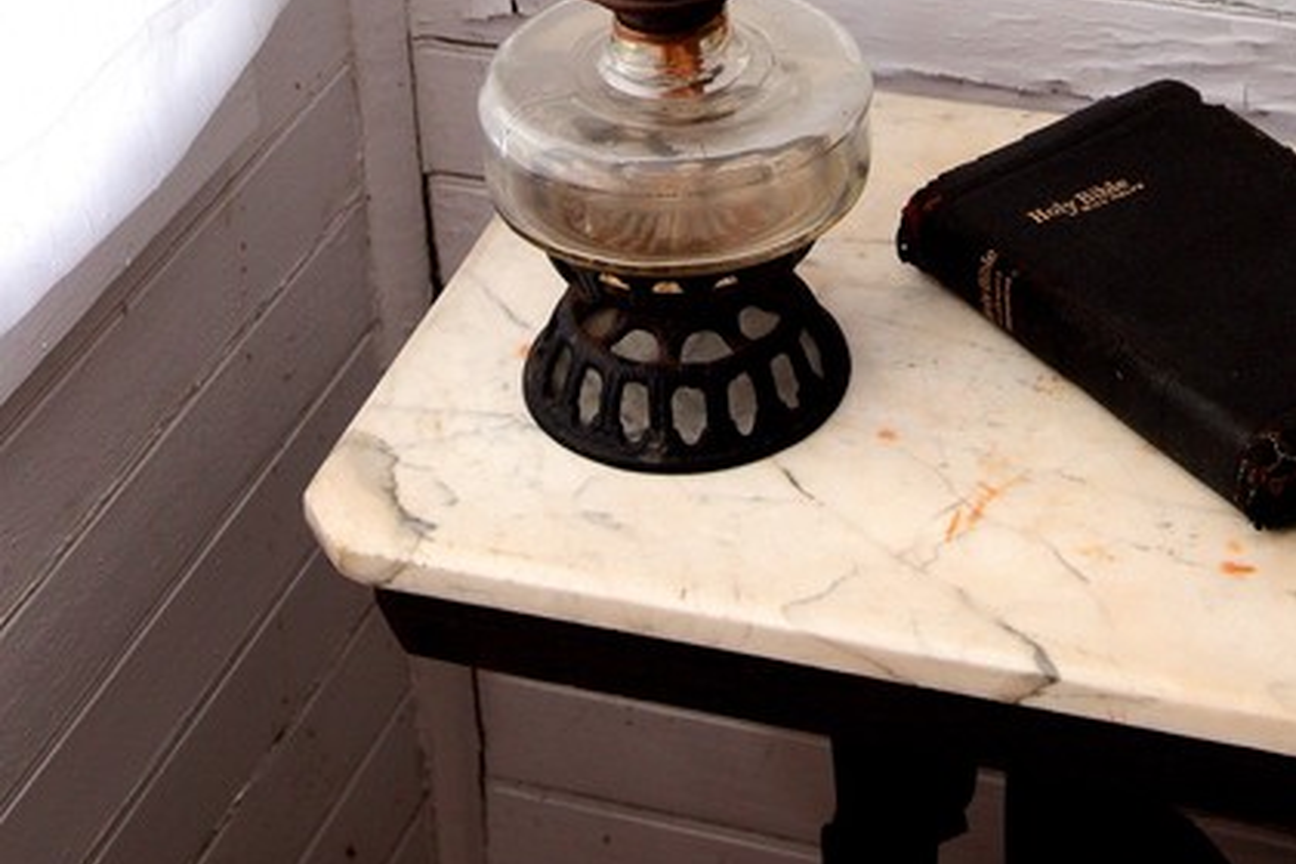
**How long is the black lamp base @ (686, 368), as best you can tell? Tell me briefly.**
Looks like 0.11 m.

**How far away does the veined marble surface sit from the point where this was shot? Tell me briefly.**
It's roughly 1.28 m from the lens.

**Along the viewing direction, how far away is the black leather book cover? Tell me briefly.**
Estimated at 1.31 m.

